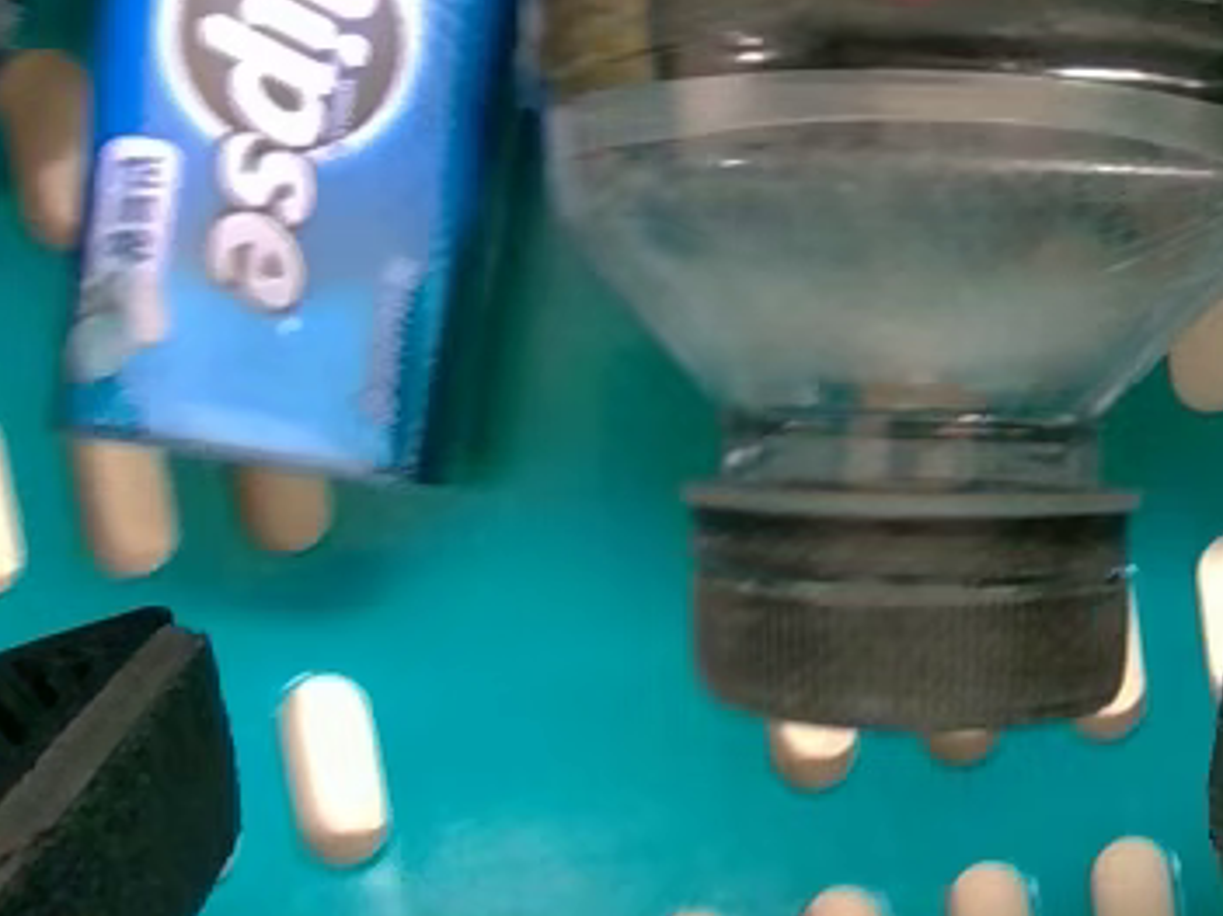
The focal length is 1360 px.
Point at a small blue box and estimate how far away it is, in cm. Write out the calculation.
Position in the image: (280, 60)
Endpoints: (95, 67), (515, 103)
Apparent size = √((515 − 95)² + (103 − 67)²) = 422 px
Physical size ≈ 3.9 cm
Distance from the camera = focal length × physical size / apparent size = 1360 × 3.9 / 422 = 12.6 cm
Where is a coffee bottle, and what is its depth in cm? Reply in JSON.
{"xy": [945, 238], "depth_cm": 9.6}
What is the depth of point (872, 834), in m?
0.163
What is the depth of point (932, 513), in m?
0.105
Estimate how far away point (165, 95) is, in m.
0.128
